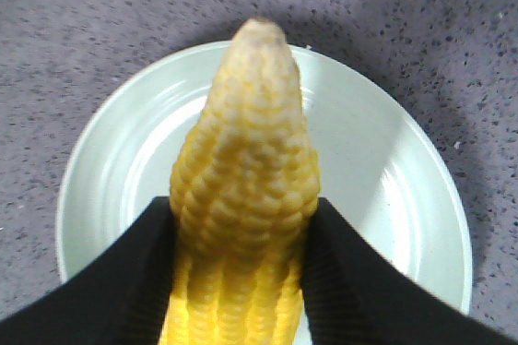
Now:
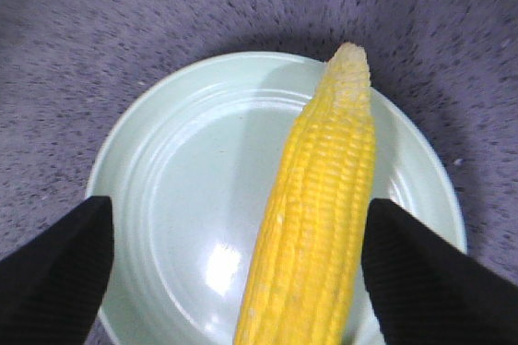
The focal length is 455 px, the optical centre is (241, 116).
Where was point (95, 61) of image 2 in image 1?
[65, 58]
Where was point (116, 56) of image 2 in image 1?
[87, 52]
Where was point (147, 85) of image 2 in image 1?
[120, 81]
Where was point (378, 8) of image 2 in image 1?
out of view
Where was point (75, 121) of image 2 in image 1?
[47, 123]
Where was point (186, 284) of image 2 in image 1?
hidden
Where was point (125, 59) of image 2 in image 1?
[97, 54]
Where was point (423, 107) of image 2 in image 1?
[416, 88]
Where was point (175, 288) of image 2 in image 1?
hidden
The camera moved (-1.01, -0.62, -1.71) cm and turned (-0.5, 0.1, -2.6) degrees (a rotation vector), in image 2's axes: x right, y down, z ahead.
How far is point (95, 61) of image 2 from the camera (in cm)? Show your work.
Match in image 1: (65, 58)
Lens distortion: small
With the camera's turn undone = (65, 58) rotated by (0.5, -0.1, 2.6) degrees = (67, 46)
Disparity in x = 67 - 95 = -28 px
Pixels from centre = 67 - 241 = -174 px
Depth = (focal length · move right - pixels from centre · move ahead) / disparity = (455 · (-1.01) - (-174) · (-1.71)) / (-28) = (-459.55 - 297.54) / (-28) = -757.09 / (-28) = 27.0 cm
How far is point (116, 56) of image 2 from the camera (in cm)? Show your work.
Match in image 1: (87, 52)
Lens distortion: small
With the camera's turn undone = (87, 52) rotated by (0.5, -0.1, 2.6) degrees = (89, 41)
Disparity in x = 89 - 116 = -27 px
Pixels from centre = 89 - 241 = -152 px
Depth = (focal length · move right - pixels from centre · move ahead) / disparity = (455 · (-1.01) - (-152) · (-1.71)) / (-27) = (-459.55 - 259.92) / (-27) = -719.47 / (-27) = 26.6 cm
